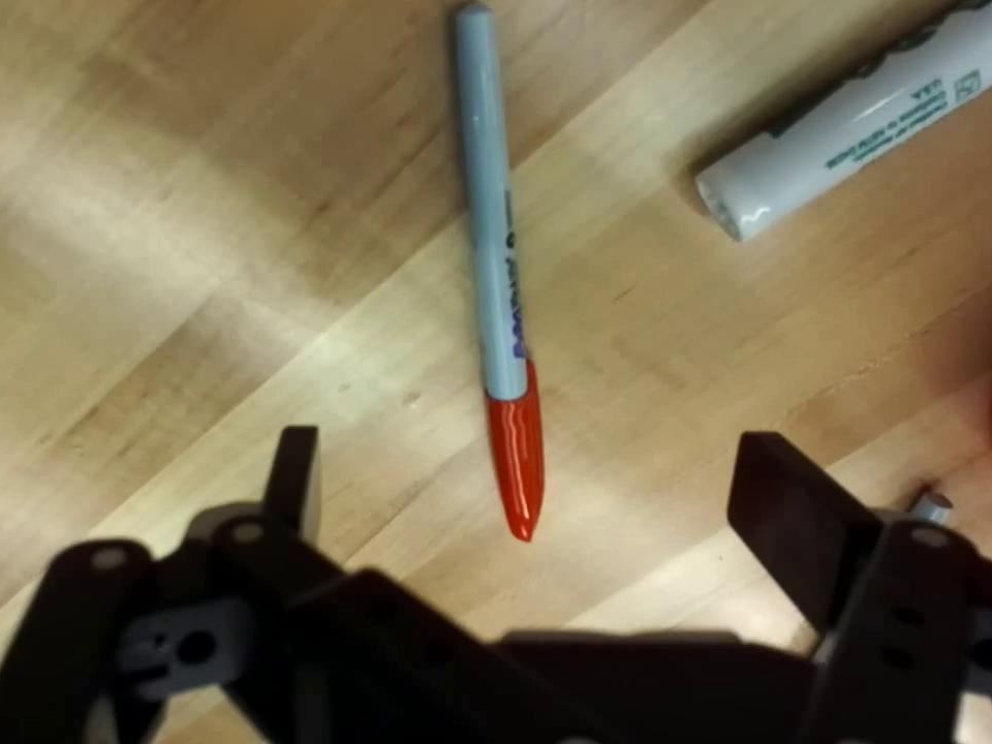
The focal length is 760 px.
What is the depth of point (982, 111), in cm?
16.7
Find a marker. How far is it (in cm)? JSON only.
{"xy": [987, 39], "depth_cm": 14.1}
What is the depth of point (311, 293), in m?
0.185
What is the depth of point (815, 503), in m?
0.129
